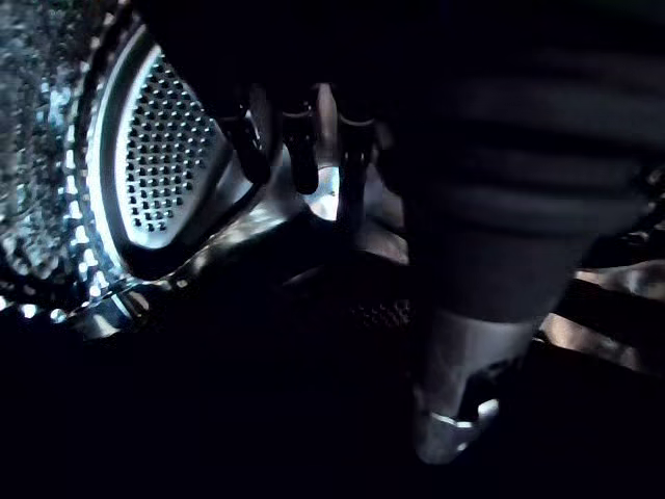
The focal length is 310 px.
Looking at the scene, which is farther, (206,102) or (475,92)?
(206,102)

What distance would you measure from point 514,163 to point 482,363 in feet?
0.15

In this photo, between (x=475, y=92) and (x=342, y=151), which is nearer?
(x=475, y=92)

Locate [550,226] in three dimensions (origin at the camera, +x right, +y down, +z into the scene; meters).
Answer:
(0.043, -0.007, 0.064)

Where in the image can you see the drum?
(62, 155)

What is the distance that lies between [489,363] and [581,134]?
0.161 feet

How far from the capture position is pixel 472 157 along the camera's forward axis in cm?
4.5

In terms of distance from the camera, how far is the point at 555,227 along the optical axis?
6.4 cm

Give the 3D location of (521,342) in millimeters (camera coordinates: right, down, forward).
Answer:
(39, 18, 68)

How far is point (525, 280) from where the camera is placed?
0.06 meters

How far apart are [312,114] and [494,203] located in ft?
0.26

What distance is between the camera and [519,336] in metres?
0.07

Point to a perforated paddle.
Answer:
[162,155]

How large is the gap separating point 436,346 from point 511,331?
0.052 feet

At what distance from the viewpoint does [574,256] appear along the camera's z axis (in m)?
0.06

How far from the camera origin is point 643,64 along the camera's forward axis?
0.114 feet

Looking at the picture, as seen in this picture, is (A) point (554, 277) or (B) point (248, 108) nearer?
(A) point (554, 277)

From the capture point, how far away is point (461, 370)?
0.235 feet

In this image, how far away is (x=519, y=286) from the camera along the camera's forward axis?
0.06 metres
